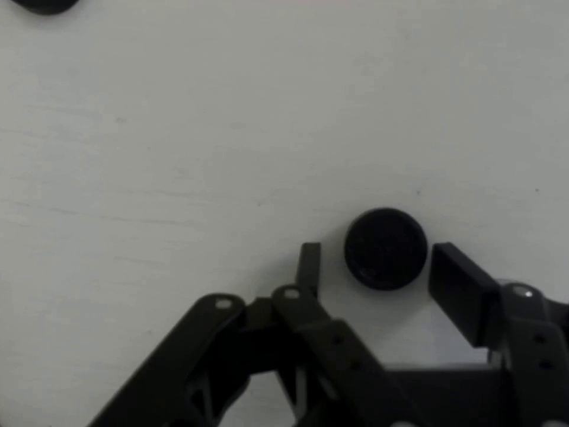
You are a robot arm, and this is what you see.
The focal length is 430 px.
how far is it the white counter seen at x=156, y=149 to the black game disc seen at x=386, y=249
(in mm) That's roughly 96 millimetres.
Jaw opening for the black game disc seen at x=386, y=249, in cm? 3.2 centimetres wide.
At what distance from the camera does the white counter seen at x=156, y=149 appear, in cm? That's 16.8 centimetres.
